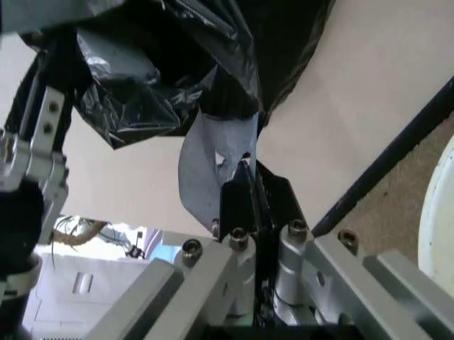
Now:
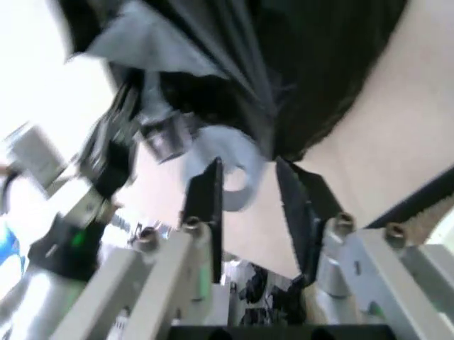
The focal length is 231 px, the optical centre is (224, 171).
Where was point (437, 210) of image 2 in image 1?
[434, 139]
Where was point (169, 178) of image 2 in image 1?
[144, 181]
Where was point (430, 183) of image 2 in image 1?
[423, 109]
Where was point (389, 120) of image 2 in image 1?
[371, 49]
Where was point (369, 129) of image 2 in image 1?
[349, 66]
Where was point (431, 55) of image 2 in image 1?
out of view
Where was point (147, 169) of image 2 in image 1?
[117, 178]
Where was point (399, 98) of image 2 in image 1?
[378, 19]
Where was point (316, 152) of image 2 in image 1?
[295, 108]
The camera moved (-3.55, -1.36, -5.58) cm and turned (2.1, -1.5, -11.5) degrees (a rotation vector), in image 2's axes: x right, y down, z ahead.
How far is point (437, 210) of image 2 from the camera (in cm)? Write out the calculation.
In image 1: (434, 139)
Lens distortion: small, but non-square pixels can throw off triangulation
Estimated depth ≈ 50.3 cm
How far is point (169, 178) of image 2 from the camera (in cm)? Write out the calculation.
In image 1: (144, 181)
Lens distortion: small
With the camera's turn undone = (144, 181) rotated by (-2.1, 1.5, 11.5) degrees = (149, 174)
Shift in x = 149 − 169 = -20 px
Pixels from centre = 149 − 224 = -75 px
Depth = (focal length × move right − pixels from centre × move ahead) / shift = (231 × (-3.55) − (-75) × (-5.58)) / (-20) = (-820.05 − 418.5) / (-20) = -1238.55 / (-20) = 61.9 cm
